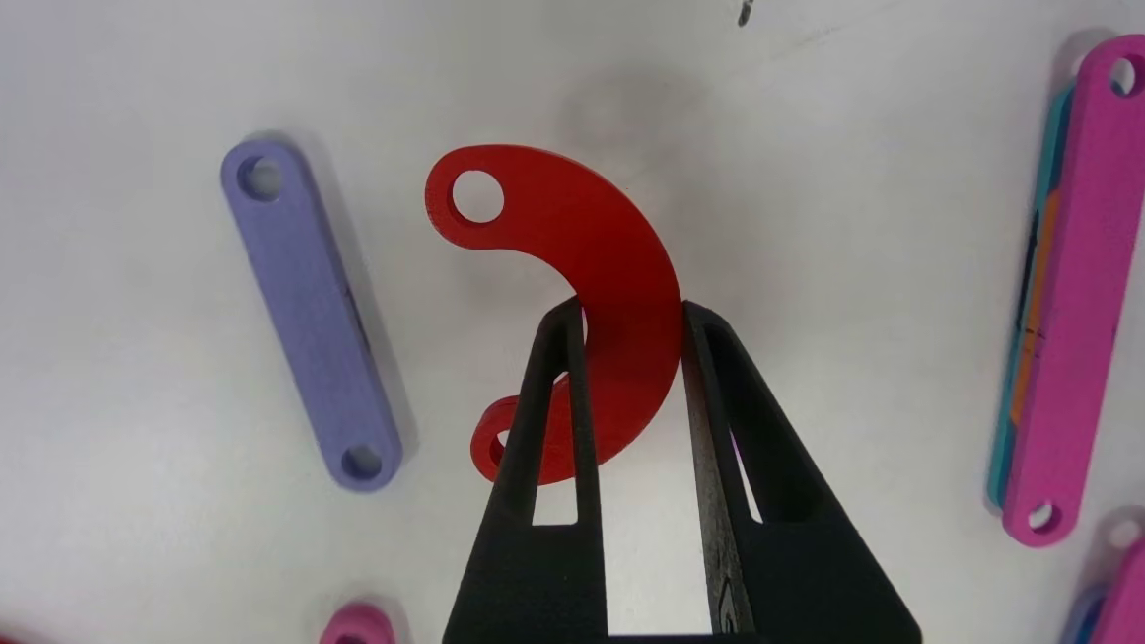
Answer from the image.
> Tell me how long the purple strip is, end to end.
approx. 3 in
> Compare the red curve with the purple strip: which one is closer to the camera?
the red curve
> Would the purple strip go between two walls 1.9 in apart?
yes
